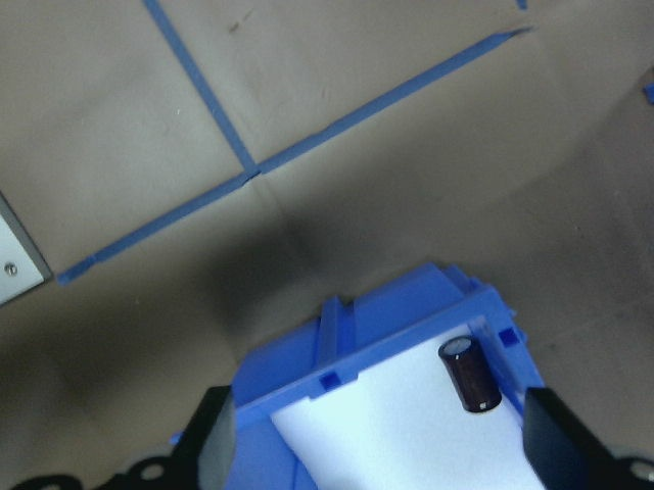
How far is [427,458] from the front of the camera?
395 mm

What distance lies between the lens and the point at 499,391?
35.4 centimetres

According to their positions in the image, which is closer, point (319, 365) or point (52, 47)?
point (319, 365)

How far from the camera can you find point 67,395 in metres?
0.415

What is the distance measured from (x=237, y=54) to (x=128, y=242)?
0.570 feet

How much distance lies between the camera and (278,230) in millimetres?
381

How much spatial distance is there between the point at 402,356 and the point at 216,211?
0.189m

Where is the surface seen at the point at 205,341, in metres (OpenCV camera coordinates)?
(-0.106, 0.081, 0.401)

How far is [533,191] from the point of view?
0.367 metres

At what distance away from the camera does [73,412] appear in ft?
1.370

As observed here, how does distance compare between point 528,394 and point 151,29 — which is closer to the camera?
point 528,394

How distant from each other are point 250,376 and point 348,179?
0.542 ft

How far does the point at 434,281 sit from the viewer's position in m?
0.331

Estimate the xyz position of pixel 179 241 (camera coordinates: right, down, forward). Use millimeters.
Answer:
(-124, -3, 386)

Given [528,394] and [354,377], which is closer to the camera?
[528,394]

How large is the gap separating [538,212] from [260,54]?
247 mm

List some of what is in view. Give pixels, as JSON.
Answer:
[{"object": "battery box", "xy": [388, 326]}]

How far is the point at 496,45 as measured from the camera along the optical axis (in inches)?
13.75
